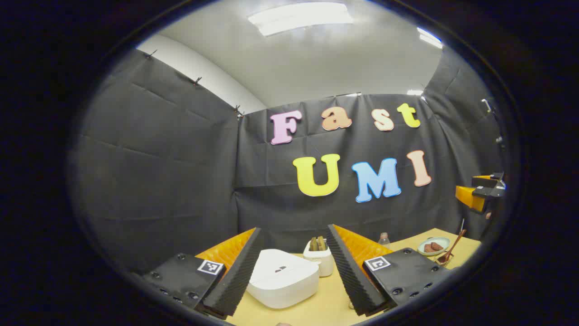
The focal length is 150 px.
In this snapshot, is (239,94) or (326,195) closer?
(326,195)

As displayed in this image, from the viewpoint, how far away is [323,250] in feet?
1.799

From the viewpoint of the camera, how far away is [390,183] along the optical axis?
2.782 feet

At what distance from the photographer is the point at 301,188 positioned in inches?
40.29

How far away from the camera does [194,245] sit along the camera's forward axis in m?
0.662

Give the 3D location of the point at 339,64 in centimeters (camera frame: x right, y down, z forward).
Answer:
(89.4, -204.4, 185.3)

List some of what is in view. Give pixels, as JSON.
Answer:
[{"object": "white rice cooker", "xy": [282, 278]}]

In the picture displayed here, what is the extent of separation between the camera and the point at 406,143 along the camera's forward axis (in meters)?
0.874

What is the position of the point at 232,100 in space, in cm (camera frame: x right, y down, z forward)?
(-104.4, -133.7, 223.5)

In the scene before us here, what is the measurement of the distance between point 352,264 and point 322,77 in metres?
3.040

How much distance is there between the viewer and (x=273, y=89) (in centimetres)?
275.0

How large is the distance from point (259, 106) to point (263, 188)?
270.5 centimetres

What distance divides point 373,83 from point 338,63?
34.95 inches

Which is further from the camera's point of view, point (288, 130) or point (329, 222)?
point (288, 130)

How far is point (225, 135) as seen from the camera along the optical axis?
1223 millimetres

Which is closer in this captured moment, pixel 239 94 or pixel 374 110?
pixel 374 110

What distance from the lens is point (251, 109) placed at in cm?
275.9

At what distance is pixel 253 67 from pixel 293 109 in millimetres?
1894
